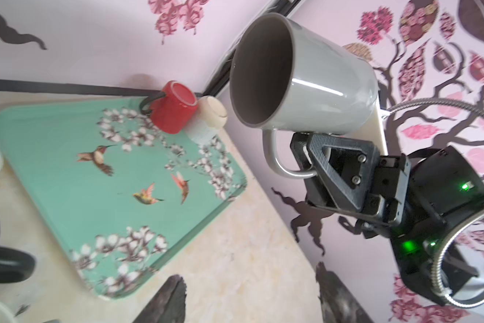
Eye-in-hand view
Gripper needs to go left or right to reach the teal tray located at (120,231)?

left

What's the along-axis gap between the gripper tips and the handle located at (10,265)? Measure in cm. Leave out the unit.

9.1

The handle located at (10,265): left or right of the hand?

left

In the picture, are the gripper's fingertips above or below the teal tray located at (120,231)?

below

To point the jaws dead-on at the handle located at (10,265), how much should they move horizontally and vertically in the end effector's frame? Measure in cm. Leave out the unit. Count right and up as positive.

[-20.9, -9.4]

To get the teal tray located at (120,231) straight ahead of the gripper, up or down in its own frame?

down

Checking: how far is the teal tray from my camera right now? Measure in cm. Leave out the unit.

37.8

